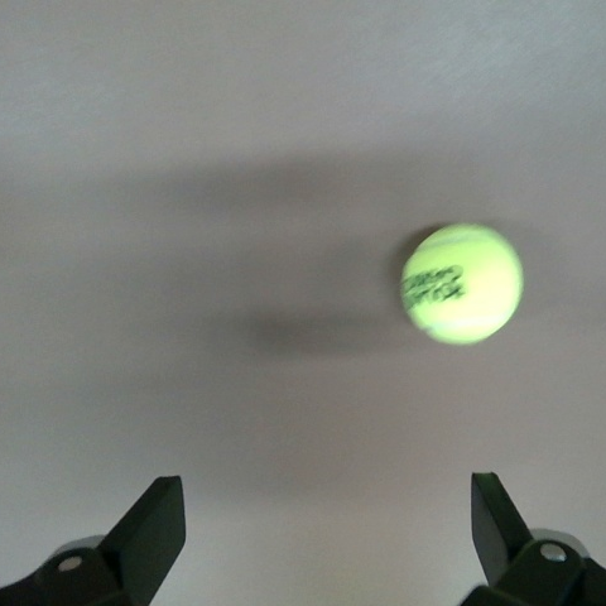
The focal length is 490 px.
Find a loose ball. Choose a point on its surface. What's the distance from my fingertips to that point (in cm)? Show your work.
Where the fingertips would meet: at (328, 482), depth: about 16.4 cm
Loose ball: at (462, 284), depth: about 26.0 cm
Ahead = object depth - fingertip depth = 26.0 - 16.4 = 9.6 cm
Right of the fingertips: about 6.5 cm
Down from the fingertips: about -7.1 cm
Straight-line distance = sqrt(ahead^2 + right^2 + down^2) = sqrt(9.6^2 + 6.5^2 + (-7.1)^2) = 13.6 cm
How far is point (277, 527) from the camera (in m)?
0.401
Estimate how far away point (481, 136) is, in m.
0.286
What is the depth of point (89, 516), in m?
0.408
